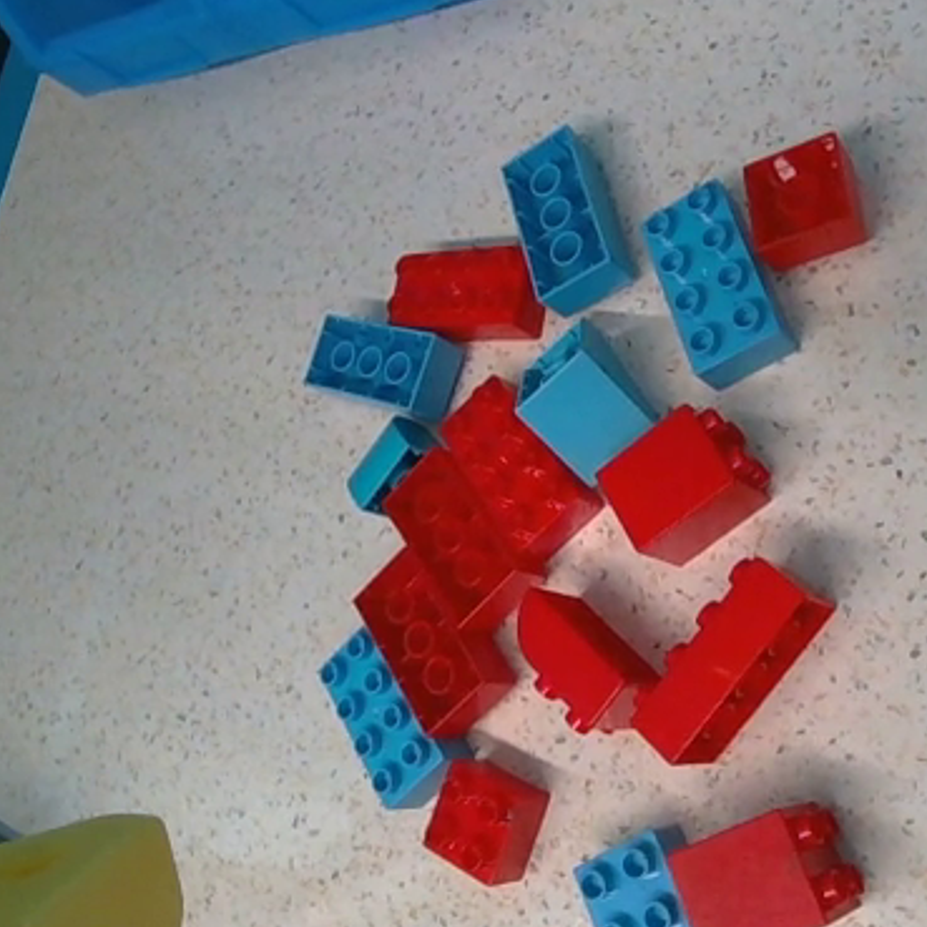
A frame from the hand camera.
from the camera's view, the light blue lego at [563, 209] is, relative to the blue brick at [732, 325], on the left.
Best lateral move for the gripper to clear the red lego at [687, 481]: left.
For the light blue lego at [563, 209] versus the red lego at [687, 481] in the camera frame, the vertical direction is up.
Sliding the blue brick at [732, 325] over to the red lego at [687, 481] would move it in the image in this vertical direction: down.
